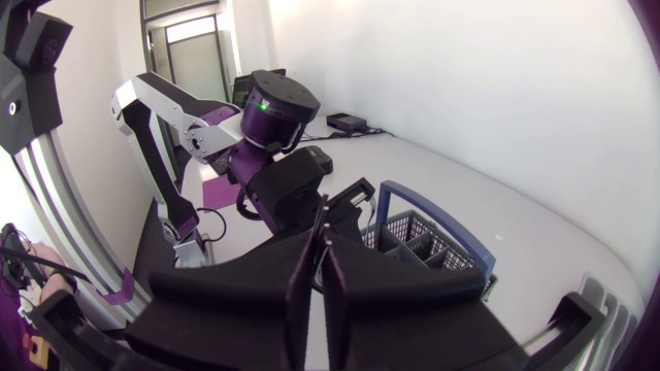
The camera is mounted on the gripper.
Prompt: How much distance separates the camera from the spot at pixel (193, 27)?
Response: In this image, the depth of the spot at pixel (193, 27) is roughly 331.7 cm.

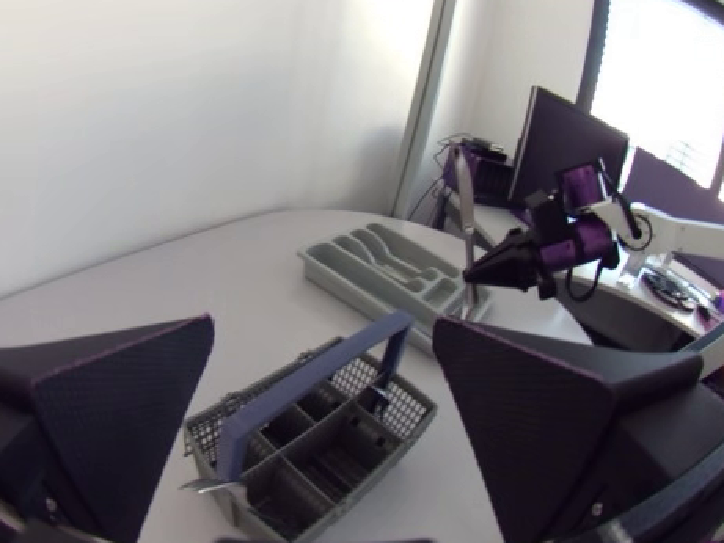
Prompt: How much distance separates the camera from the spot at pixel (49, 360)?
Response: In this image, the depth of the spot at pixel (49, 360) is roughly 4.3 cm.

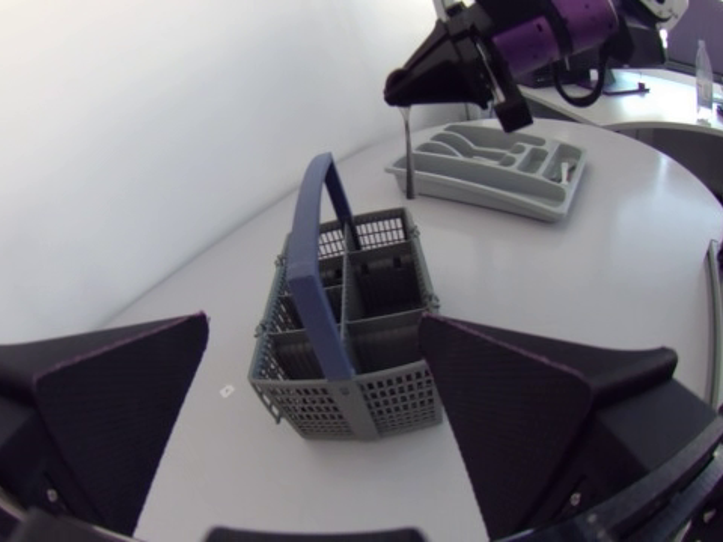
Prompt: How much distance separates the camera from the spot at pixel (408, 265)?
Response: In this image, the depth of the spot at pixel (408, 265) is roughly 36.7 cm.

